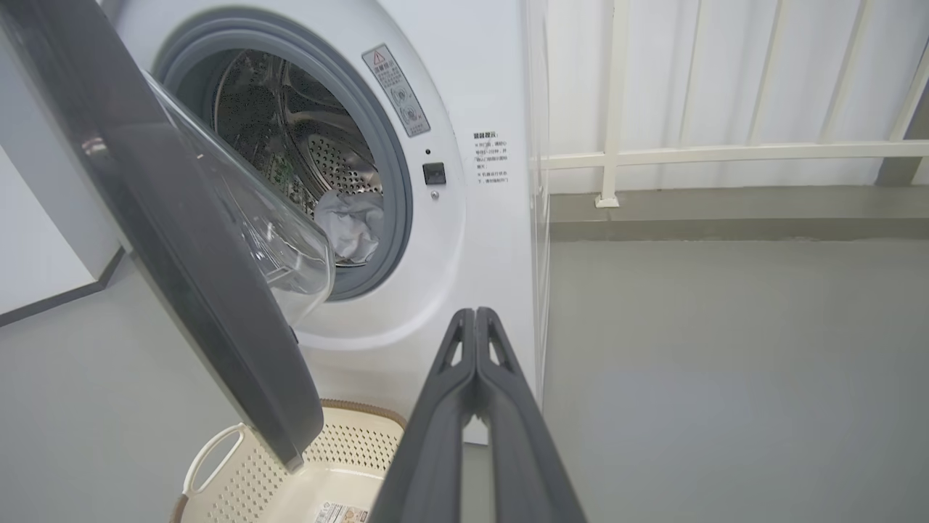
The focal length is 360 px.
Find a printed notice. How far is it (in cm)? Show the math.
Position in the image: (491, 153)
Endpoints: (489, 130), (494, 184)
Span in the image = sqrt((494 - 489)**2 + (184 - 130)**2) = 54 px
Real span ~ 4.5 cm
Distance = focal length * real span / span in the image = 360 * 4.5 / 54 = 30.0 cm
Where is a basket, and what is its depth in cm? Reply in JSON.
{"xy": [250, 492], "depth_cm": 49.9}
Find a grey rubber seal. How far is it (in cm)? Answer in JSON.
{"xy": [227, 30], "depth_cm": 31.7}
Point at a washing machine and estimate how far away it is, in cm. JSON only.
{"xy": [369, 96], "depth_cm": 32.1}
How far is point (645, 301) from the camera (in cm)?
82.0
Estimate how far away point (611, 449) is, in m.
0.525
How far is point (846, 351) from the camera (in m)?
0.605
